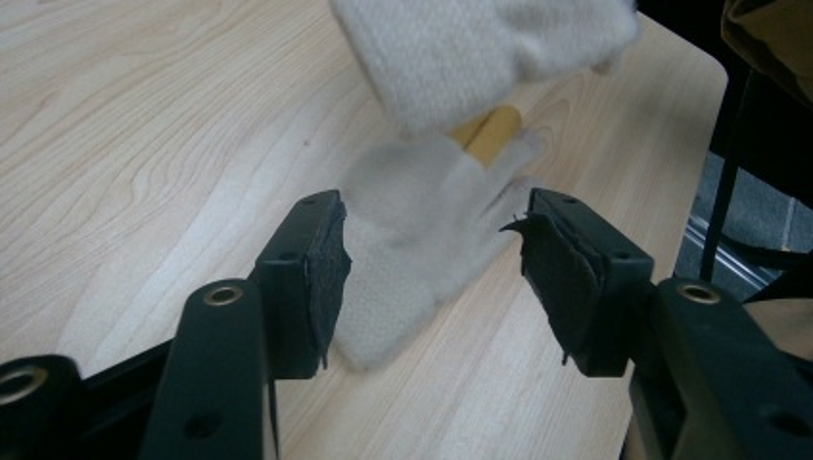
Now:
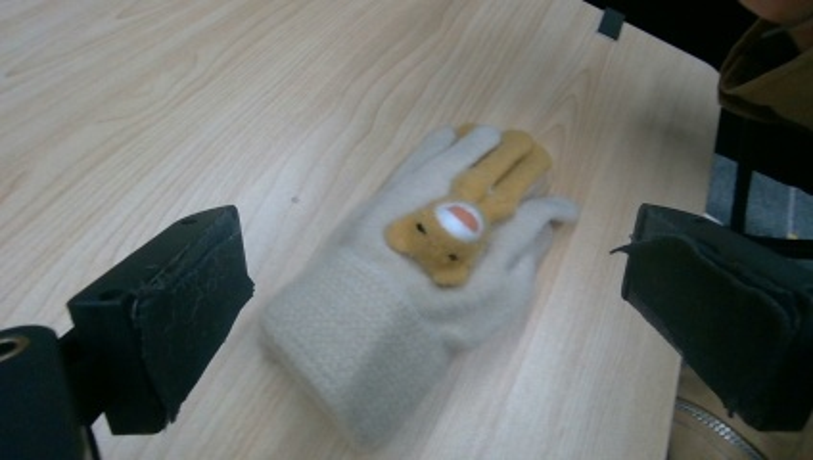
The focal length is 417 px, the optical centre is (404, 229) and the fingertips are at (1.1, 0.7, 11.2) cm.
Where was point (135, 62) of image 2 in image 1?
[162, 2]
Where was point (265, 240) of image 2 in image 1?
[277, 176]
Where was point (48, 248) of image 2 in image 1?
[73, 163]
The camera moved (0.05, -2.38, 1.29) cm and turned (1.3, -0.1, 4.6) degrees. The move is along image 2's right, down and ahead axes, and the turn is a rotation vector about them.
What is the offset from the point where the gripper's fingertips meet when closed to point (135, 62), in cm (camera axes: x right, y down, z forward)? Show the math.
Same point in image 1: (162, 2)
Lens distortion: small
Without the rotation = (162, 2) rotated by (-1.3, 0.1, -4.6) degrees = (149, 34)
Disparity in y = 34 - 62 = -28 px
Pixels from centre = 34 - 229 = -195 px
Depth = (focal length · move down - pixels from centre · move ahead) / disparity = (417 · (-2.38) - (-195) · 1.29) / (-28) = (-992.46 - (-251.55)) / (-28) = -740.91 / (-28) = 26.5 cm
Right of the camera ≈ -17.4 cm
Down from the camera ≈ -10.7 cm
Offset = (right, down, depth) - fingertips = (-17.4, -10.7, 26.5) - (1.1, 0.7, 11.2) = (-18.5, -11.4, 15.3) cm
If I closed now, would that point be between the fingertips? no
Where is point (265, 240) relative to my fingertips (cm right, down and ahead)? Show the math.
Same point in image 1: (277, 176)
Lens distortion: small
Without the rotation = (277, 176) rotated by (-1.3, 0.1, -4.6) degrees = (275, 196)
Disparity in y = 196 - 240 = -44 px
Pixels from centre = 196 - 229 = -33 px
Depth = (focal length · move down - pixels from centre · move ahead) / disparity = (417 · (-2.38) - (-33) · 1.29) / (-44) = (-992.46 - (-42.57)) / (-44) = -949.89 / (-44) = 21.6 cm
Right of the camera = (x - centre x) · depth / focal length = (265 - 404) · 21.6 / 417 = -7.2 cm
Down from the camera = (y - centre y) · depth / focal length = (240 - 229) · 21.6 / 417 = 0.6 cm
Offset = (right, down, depth) - fingertips = (-7.2, 0.6, 21.6) - (1.1, 0.7, 11.2) = (-8.3, -0.1, 10.4) cm
If I closed now, would that point be between the fingertips? no
